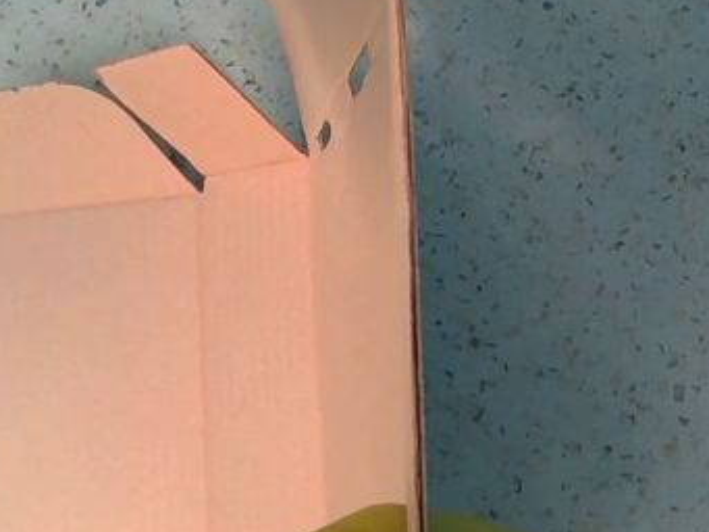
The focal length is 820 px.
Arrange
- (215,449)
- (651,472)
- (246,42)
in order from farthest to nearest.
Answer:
(246,42) > (215,449) > (651,472)

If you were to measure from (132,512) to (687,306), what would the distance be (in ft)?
0.56

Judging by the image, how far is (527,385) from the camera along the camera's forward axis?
0.23m

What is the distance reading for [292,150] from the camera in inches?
9.53

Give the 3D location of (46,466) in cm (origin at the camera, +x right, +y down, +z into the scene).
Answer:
(-9.2, 6.0, 25.1)

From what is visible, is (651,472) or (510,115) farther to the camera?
(510,115)

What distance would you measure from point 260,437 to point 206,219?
66 mm

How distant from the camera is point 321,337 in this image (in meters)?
0.23

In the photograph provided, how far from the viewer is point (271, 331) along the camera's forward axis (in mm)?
240

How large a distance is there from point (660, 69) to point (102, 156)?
169mm

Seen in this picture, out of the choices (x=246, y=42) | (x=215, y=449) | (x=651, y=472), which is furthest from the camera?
(x=246, y=42)

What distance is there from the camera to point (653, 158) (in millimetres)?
232

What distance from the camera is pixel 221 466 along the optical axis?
24.0cm

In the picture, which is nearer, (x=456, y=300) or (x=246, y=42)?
(x=456, y=300)

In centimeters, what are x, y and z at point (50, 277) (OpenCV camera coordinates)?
(-9.2, 0.3, 25.4)

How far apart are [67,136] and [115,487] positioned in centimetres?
10.6

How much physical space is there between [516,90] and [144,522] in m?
0.17

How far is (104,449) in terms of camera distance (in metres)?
0.25

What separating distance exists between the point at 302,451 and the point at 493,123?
0.11 m

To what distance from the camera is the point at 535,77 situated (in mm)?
243

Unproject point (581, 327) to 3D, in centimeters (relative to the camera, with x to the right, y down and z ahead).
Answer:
(6.5, 1.8, 23.0)

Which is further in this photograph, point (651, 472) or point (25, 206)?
point (25, 206)

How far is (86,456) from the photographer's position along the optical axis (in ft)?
0.81
